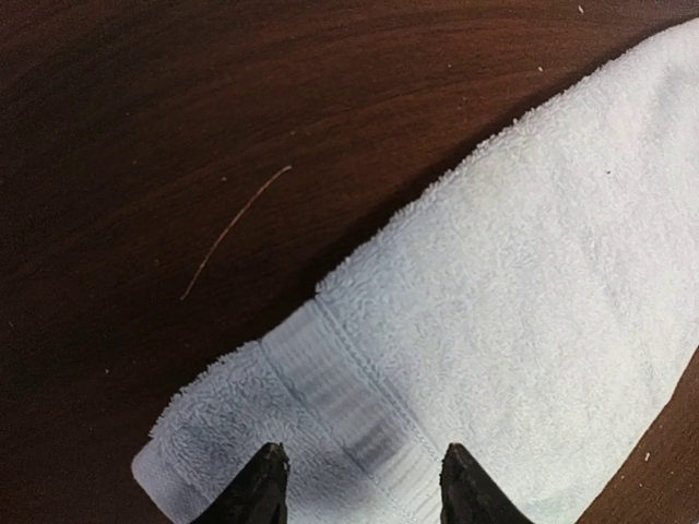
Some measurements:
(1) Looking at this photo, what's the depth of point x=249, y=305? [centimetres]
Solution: 11.0
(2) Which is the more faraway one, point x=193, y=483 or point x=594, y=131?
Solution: point x=594, y=131
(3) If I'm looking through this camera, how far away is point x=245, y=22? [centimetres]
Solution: 11.3
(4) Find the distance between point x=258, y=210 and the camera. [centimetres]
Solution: 11.2
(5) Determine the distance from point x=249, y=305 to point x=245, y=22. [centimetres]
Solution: 10.6
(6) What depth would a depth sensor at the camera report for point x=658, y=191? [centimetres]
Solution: 15.1
